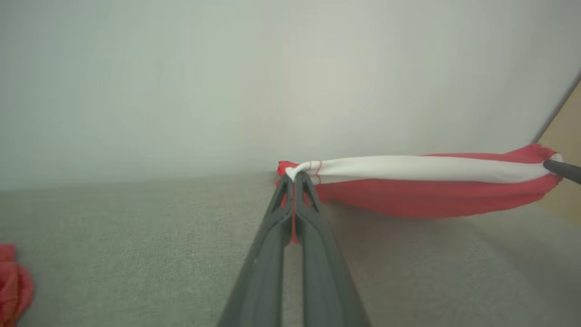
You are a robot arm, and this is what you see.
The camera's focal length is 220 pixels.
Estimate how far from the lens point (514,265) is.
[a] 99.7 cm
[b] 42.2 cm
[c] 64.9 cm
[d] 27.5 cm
[d]
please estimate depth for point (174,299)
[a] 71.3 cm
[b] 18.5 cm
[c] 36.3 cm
[b]
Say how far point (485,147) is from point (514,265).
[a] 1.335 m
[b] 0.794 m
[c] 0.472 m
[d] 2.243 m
[b]
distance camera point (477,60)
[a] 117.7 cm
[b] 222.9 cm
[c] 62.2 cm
[c]
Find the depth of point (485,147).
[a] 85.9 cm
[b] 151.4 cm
[a]
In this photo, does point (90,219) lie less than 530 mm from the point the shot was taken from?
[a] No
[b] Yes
[b]
